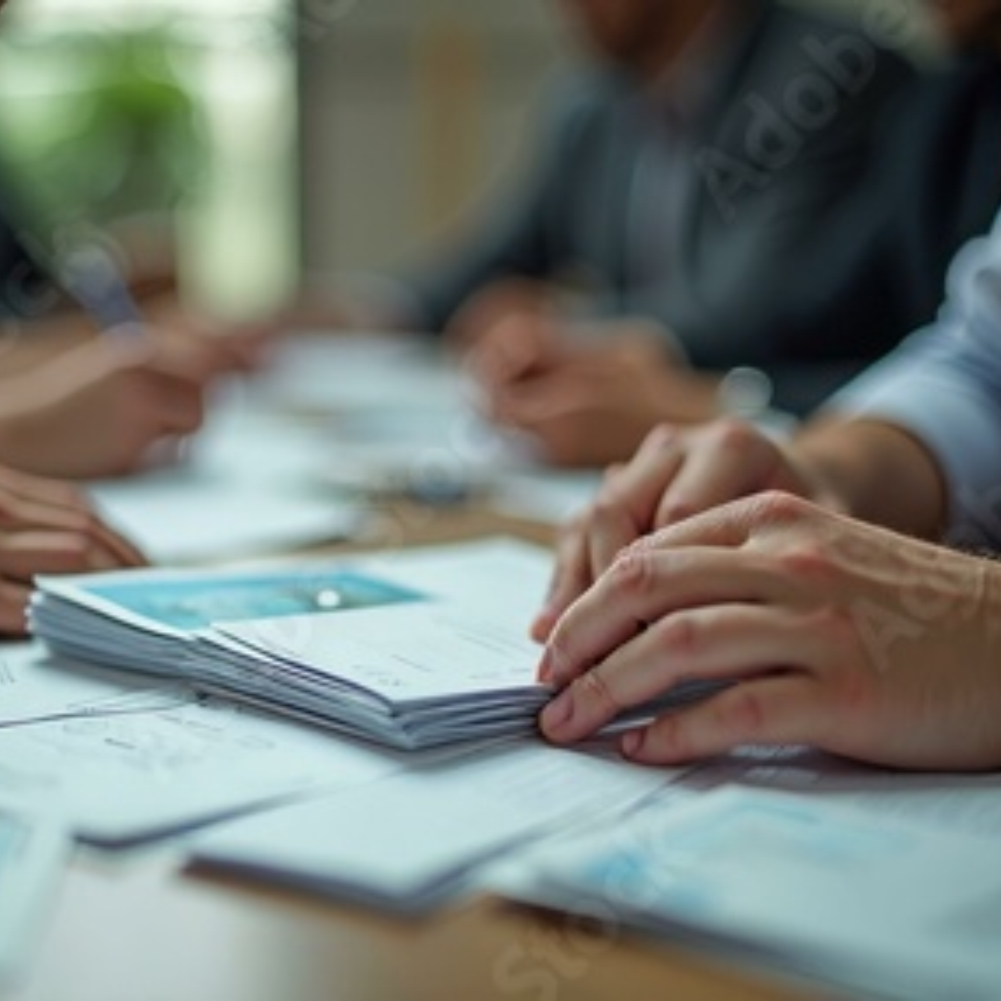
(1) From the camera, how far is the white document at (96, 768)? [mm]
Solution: 784
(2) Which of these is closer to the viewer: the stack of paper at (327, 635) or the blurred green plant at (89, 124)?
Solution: stack of paper
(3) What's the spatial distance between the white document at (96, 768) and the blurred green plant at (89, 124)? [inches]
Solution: 97
